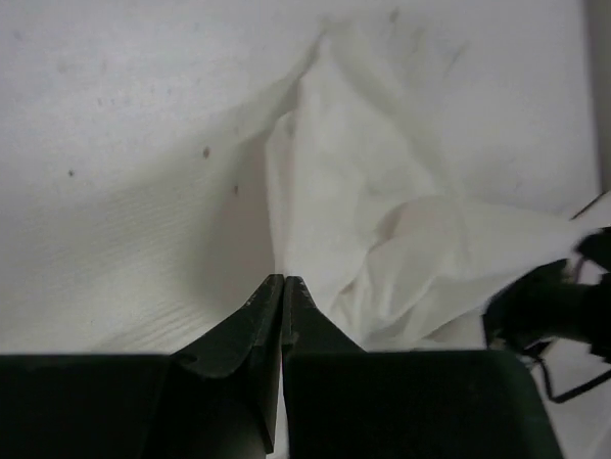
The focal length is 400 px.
**Question:** In terms of distance to the camera, which is greater: point (454, 40) or point (189, 14)? Reply in plain English.
**Answer:** Point (454, 40) sits farther back.

**Question:** Which object has the greater depth, point (583, 167) or point (398, 97)? Reply in plain English.
**Answer:** Point (583, 167) is the farther one.

**Question:** What's the range from the camera to point (107, 23) in inches? Reply in plain English.
**Answer:** The camera is 8.0 inches from point (107, 23).

